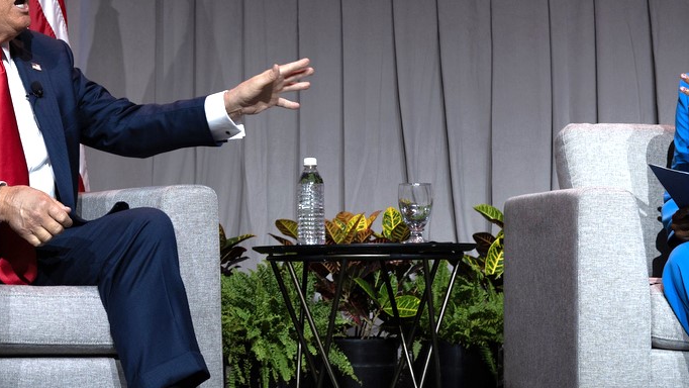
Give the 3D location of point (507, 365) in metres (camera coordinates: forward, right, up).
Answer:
(2.81, 0.42, -0.44)

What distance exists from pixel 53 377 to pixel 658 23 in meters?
3.99

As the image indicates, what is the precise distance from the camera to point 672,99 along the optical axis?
526cm

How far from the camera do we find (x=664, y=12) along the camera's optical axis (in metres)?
5.29

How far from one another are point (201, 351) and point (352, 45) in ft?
10.8

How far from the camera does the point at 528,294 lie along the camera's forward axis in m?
2.62

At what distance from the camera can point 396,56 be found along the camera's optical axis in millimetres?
5277

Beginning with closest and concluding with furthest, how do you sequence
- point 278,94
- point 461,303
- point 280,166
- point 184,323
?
point 184,323, point 278,94, point 461,303, point 280,166

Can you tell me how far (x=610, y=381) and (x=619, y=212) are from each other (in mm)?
346

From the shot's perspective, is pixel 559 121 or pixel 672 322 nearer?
pixel 672 322

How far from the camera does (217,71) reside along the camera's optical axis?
528 centimetres

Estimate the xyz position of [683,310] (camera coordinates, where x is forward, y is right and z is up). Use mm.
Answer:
(2229, 695, -239)

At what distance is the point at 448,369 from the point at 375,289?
1.28ft

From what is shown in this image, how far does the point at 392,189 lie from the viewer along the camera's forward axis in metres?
5.24

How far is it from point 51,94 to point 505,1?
3.27m

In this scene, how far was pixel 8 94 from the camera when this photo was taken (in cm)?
235

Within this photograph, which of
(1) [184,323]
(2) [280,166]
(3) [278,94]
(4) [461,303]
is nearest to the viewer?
(1) [184,323]

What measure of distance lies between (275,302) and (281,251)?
4.56ft

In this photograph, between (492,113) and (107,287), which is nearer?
(107,287)

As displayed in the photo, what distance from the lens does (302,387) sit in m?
3.74

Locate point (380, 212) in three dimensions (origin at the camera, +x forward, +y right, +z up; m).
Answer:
(5.05, 0.17, -0.09)

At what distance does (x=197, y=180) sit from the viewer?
5.23m

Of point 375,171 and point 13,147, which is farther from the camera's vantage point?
point 375,171
